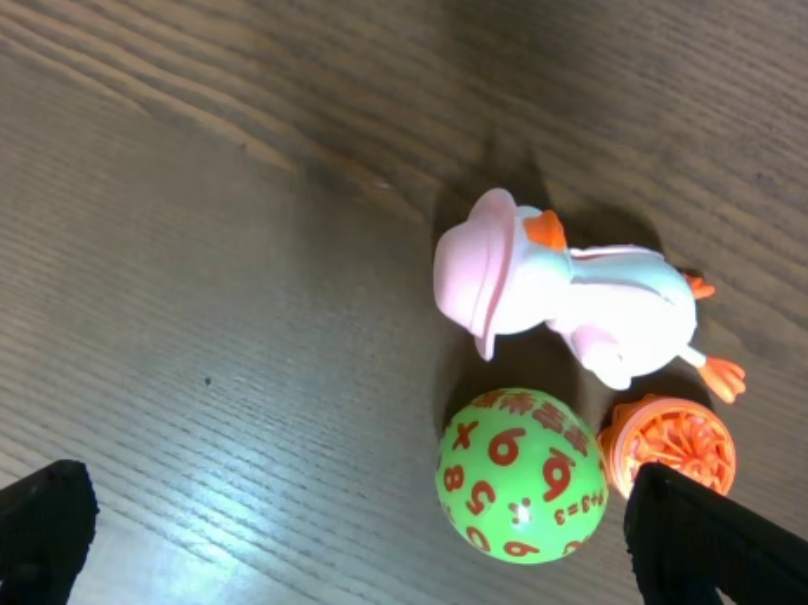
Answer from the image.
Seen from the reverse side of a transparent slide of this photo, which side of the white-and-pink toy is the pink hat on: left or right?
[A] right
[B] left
[A]

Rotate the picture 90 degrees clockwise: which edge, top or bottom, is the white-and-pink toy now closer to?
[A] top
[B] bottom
[B]

